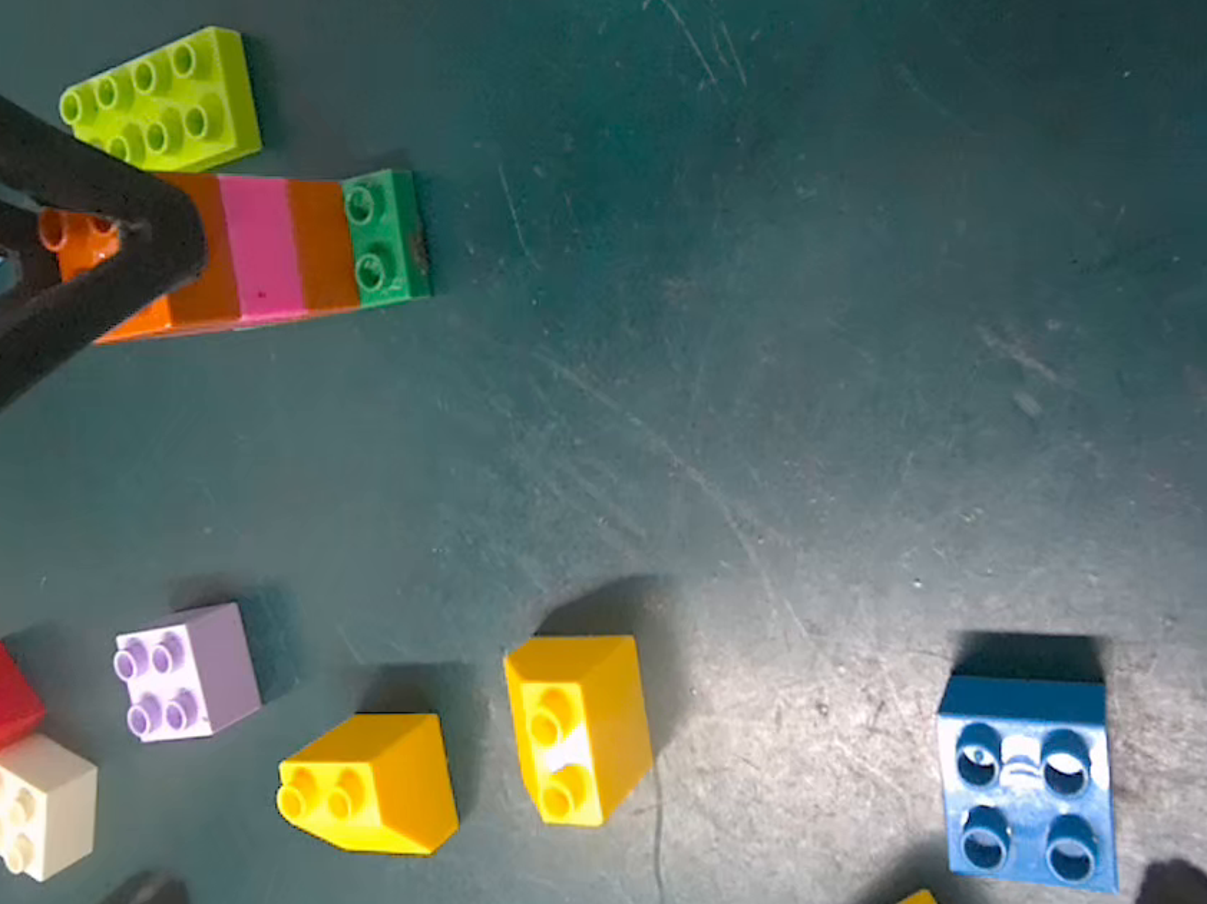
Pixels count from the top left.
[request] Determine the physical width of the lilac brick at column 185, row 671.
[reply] 0.037 meters
